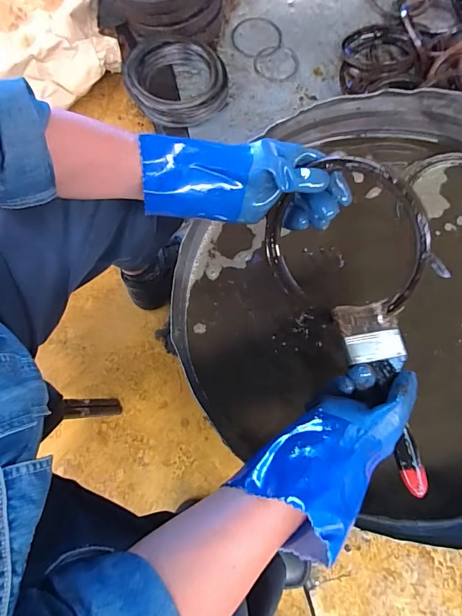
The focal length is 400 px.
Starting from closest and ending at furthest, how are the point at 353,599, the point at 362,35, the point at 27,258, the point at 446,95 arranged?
the point at 27,258 → the point at 446,95 → the point at 353,599 → the point at 362,35

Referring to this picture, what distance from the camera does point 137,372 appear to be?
0.830 meters

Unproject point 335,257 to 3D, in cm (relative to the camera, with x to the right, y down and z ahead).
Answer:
(14.7, -7.1, 55.7)

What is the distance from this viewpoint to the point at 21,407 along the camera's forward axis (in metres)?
0.286

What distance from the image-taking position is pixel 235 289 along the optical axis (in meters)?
0.544

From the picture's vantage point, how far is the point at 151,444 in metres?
0.789

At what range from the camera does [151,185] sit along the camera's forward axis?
1.303 feet

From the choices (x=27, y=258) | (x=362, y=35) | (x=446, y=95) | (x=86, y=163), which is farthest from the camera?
(x=362, y=35)

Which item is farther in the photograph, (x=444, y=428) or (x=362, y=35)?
(x=362, y=35)

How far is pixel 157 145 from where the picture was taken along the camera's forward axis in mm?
390

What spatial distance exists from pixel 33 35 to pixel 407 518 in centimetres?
112.2

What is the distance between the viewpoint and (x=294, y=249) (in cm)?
55.9

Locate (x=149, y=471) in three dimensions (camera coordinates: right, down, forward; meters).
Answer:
(-0.160, 0.320, 0.778)

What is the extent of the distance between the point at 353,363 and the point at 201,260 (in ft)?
0.848

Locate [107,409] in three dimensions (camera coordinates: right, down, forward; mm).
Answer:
(-234, 193, 751)

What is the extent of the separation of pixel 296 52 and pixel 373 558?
1.101 m

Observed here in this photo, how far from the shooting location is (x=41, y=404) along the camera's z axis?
0.406 metres

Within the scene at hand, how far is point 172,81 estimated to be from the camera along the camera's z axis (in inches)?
37.87

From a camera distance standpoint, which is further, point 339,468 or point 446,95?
point 446,95

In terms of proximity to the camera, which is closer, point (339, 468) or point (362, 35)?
point (339, 468)

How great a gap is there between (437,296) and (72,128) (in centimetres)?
48.1

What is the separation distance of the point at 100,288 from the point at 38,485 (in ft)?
2.207

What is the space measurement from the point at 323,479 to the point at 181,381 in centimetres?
52.1
